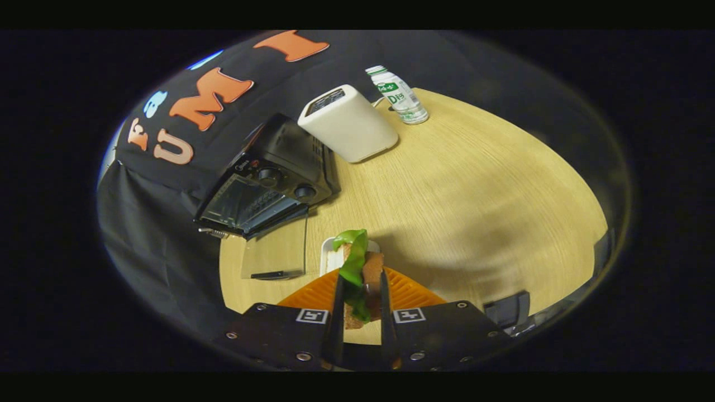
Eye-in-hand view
Question: Next: the spot at pixel (324,180) or the spot at pixel (385,301), which is closer to the camera?
Answer: The spot at pixel (385,301)

Question: Guess how far the spot at pixel (289,204) is from the lens. A rough figure will do.
Answer: 37 cm

Question: Compared with the spot at pixel (465,309), is the spot at pixel (361,167) farther from the camera?
Answer: Yep

Question: Report the depth value at the spot at pixel (300,240). A rough figure will do.
Answer: 36 cm

